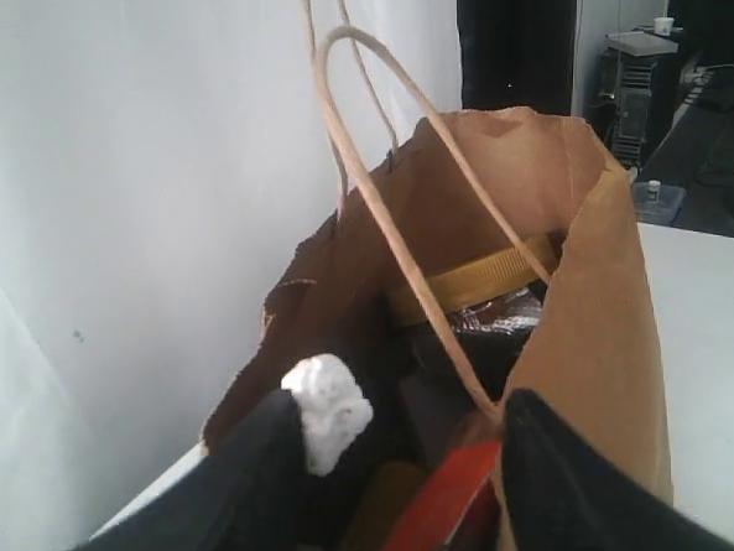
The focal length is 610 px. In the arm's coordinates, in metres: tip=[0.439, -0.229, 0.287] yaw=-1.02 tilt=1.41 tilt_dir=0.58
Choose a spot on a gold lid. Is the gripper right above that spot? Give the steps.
Gold lid: pixel (489, 276)
Spot straight below the gripper: (423, 547)
Error right in the picture ≈ 0.034 m
Error up in the picture ≈ 0.164 m
Picture right, in the arm's axes = (cos(yaw), sin(yaw)) = (cos(-1.02), sin(-1.02)) = (0.523, -0.852)
Picture up, in the arm's axes = (-sin(yaw), cos(yaw)) = (0.852, 0.523)
Move = error right * picture right + error up * picture up = 0.034 * (0.523, -0.852) + 0.164 * (0.852, 0.523) = (0.158, 0.057) m
Target = tip + move = (0.439, -0.229) + (0.158, 0.057) = (0.597, -0.172) m
Distance to move = sqrt(0.158^2 + 0.057^2) = 0.168 m
Lined up (within 0.02 m)? 0.168 >= 0.02, so no
